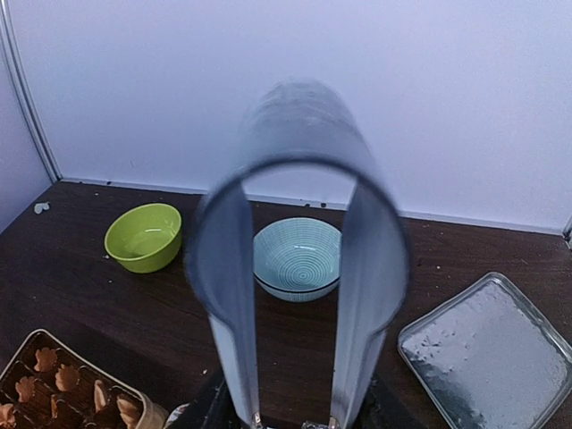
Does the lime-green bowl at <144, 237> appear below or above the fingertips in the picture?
above
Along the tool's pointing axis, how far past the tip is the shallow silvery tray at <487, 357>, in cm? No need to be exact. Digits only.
11
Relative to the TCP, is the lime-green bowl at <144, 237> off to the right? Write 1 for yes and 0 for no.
0
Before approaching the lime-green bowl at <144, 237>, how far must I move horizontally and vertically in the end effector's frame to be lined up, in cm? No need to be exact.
left 22, then down 11
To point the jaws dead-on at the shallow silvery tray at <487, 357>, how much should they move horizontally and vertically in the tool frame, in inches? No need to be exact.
right 8, then down 6
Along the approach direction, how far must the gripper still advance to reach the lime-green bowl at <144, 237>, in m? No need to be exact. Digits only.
0.30
